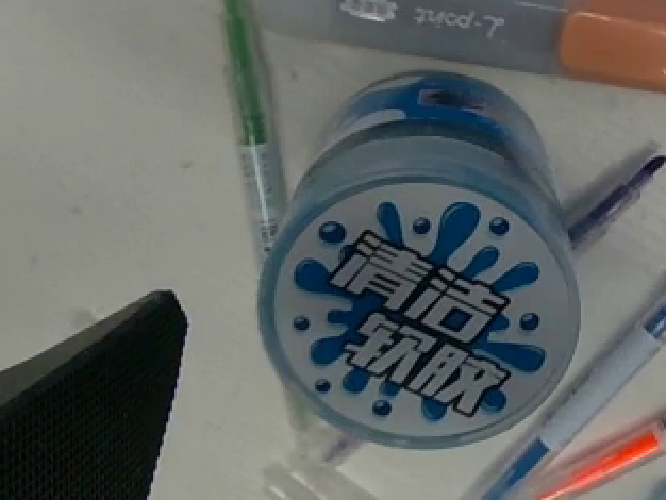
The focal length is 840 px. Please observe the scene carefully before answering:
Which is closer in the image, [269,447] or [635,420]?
[635,420]

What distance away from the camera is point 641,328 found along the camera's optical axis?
0.24m

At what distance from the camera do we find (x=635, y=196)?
0.728 ft

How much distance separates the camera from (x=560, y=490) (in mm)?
270

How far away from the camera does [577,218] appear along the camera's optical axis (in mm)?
230

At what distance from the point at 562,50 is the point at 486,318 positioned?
2.83 inches

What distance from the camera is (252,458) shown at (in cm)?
28.4

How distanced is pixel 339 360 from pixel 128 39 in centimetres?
10.8

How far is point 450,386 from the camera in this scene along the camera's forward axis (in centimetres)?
18.0

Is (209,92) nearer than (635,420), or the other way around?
(209,92)

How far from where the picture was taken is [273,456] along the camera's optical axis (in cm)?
28.2

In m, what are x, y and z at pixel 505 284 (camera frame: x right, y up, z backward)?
(0.035, -0.007, -0.167)

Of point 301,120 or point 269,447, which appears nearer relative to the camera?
point 301,120

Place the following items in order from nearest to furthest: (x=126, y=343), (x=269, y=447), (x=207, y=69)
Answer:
(x=126, y=343) < (x=207, y=69) < (x=269, y=447)

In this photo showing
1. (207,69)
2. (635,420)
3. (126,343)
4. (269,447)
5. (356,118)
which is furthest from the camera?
(269,447)

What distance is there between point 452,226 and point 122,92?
115 millimetres

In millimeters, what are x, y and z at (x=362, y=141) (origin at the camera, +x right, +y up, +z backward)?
(7, 24, -183)

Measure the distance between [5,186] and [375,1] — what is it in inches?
4.87

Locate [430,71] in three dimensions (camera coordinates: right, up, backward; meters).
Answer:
(0.026, 0.047, -0.218)

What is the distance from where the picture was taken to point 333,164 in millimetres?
179

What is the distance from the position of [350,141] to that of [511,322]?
5.4cm

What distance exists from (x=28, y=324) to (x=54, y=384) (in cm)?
17.9

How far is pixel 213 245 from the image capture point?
0.825ft
